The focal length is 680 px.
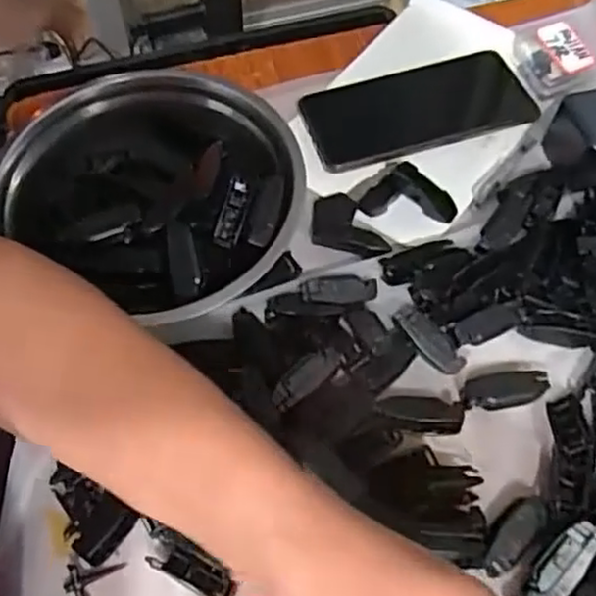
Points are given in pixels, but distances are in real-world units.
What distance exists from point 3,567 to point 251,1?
1343 mm

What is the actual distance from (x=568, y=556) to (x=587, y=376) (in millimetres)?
112

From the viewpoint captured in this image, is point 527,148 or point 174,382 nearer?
point 174,382

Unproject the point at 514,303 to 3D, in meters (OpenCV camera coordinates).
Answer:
(0.132, 0.002, 0.437)

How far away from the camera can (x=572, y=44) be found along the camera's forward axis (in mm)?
517

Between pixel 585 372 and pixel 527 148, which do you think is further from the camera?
pixel 527 148

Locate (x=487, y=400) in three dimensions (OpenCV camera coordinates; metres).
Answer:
(0.108, 0.058, 0.413)

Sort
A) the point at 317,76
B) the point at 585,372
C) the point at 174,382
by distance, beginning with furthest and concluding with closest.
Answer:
the point at 317,76, the point at 585,372, the point at 174,382

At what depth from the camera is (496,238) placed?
1.515ft

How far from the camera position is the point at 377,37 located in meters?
0.544

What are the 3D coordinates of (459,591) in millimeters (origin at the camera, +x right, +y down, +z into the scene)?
(50, 92, 229)

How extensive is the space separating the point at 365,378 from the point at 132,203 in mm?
183

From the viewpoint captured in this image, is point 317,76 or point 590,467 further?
point 317,76

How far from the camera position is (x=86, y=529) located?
36.9cm

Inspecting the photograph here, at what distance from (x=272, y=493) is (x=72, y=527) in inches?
7.62

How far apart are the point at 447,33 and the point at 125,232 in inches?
12.05

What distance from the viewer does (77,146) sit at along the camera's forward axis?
469 millimetres

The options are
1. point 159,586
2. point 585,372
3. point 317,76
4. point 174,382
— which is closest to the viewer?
point 174,382

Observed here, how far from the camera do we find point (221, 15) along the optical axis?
117.4cm

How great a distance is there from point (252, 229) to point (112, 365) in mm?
174

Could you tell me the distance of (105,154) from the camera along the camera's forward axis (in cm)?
46.8

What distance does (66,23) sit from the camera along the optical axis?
1443mm

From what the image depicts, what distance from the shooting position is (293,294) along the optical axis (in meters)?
0.439
